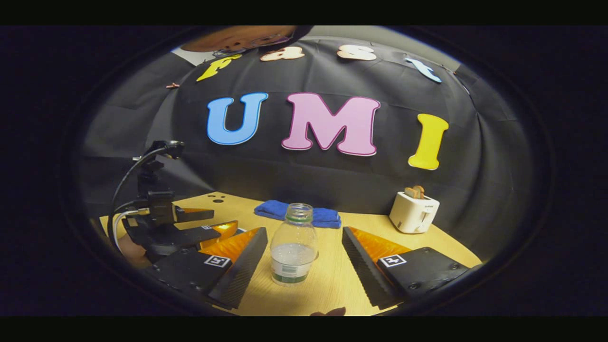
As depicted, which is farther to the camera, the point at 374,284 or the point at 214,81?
the point at 214,81

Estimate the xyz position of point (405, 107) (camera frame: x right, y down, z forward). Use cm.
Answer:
(49.3, -41.7, 52.3)

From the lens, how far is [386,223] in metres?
0.61

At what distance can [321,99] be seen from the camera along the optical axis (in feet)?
1.94

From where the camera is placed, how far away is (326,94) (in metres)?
0.58

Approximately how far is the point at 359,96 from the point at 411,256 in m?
0.72

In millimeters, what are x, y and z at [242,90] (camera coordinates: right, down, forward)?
(-301, -568, 632)

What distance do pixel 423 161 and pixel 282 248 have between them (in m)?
0.76

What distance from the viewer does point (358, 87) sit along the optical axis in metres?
0.54

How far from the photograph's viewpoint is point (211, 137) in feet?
2.31

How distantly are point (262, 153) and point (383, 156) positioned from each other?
0.56m

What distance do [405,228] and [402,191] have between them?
0.22 m

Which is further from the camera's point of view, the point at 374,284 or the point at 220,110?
the point at 220,110

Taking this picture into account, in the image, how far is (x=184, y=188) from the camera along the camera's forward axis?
0.71 meters

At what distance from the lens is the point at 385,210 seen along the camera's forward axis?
2.258 ft

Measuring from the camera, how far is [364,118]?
1.917 feet

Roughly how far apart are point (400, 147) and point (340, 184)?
34.7 cm

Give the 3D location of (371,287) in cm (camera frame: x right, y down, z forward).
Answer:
(4.2, 6.9, 6.7)

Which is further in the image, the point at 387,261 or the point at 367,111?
the point at 367,111

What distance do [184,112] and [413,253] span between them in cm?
110.8

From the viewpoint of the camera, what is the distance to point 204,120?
26.39 inches
